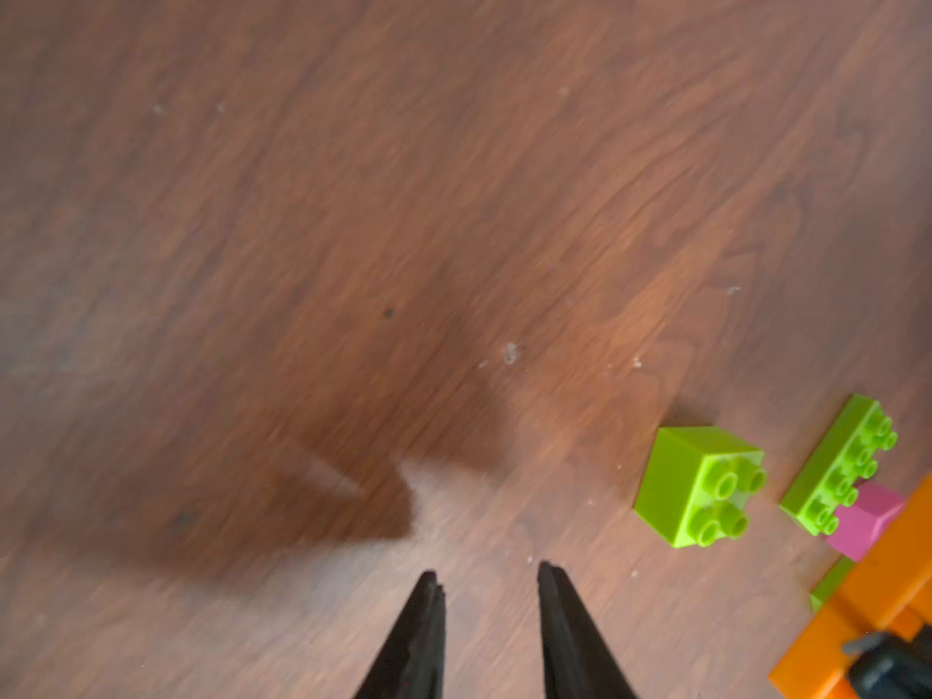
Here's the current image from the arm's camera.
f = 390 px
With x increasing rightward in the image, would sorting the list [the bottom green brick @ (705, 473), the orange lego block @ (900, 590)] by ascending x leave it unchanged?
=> yes
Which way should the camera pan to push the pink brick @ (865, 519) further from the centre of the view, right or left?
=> left
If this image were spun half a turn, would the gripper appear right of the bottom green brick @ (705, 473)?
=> yes
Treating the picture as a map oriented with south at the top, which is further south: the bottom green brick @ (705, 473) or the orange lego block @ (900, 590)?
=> the bottom green brick
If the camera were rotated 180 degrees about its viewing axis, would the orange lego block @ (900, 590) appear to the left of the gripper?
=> yes
